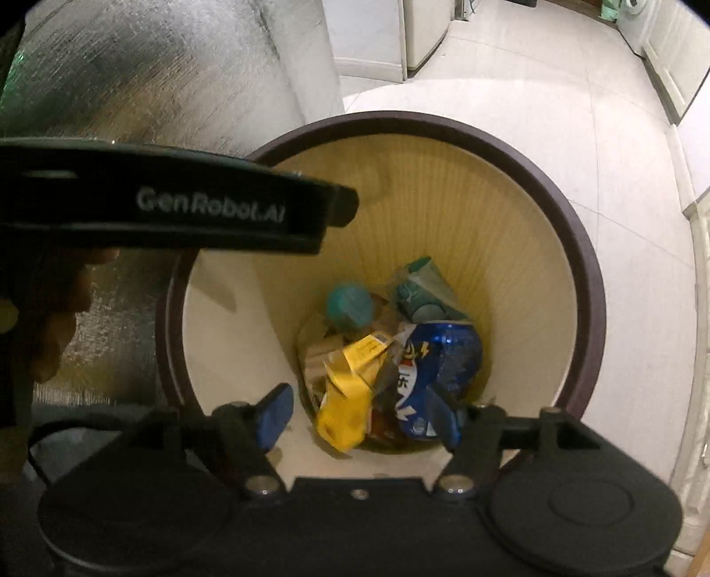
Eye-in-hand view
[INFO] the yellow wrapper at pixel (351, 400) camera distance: 27.1 cm
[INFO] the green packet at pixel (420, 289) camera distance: 30.7 cm
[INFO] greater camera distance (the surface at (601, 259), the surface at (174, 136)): the surface at (601, 259)
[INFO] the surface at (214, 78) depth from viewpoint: 21.8 cm
